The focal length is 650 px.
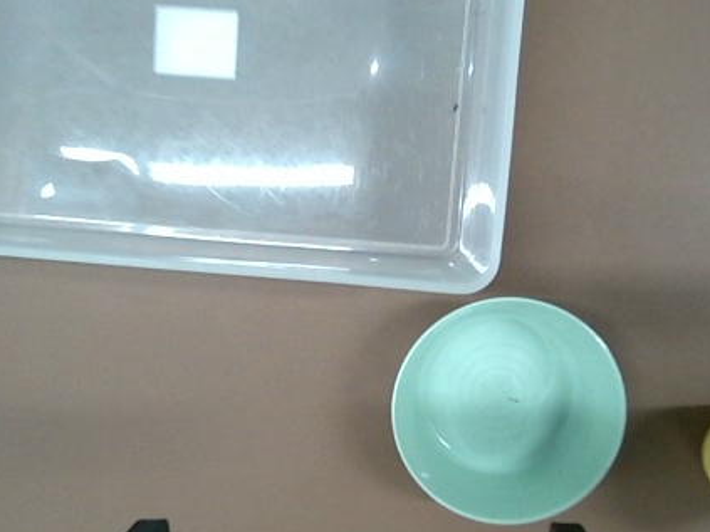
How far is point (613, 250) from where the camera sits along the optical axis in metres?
0.354

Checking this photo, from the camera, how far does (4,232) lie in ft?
1.213

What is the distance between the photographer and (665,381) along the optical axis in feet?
1.161

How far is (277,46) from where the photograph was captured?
36.7 centimetres

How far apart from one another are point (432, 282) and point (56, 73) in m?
0.249

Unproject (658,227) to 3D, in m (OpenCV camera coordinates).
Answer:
(0.169, -0.021, 0.351)

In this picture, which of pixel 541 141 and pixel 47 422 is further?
pixel 47 422

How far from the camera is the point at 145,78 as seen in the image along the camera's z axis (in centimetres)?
37.4

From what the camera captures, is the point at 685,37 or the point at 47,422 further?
the point at 47,422

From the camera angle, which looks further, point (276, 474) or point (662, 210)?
point (276, 474)

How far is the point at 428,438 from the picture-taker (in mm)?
359

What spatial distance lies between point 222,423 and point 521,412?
0.172 metres

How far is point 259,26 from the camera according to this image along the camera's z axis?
0.367 m

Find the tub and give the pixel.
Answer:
(193, 252)

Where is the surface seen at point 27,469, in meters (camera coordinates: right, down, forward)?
(-0.192, 0.120, 0.386)

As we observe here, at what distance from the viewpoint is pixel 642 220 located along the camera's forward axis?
1.156ft

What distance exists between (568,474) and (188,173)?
0.265 m

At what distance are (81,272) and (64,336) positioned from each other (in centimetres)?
3.8

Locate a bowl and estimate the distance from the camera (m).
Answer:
(509, 413), 0.363 m
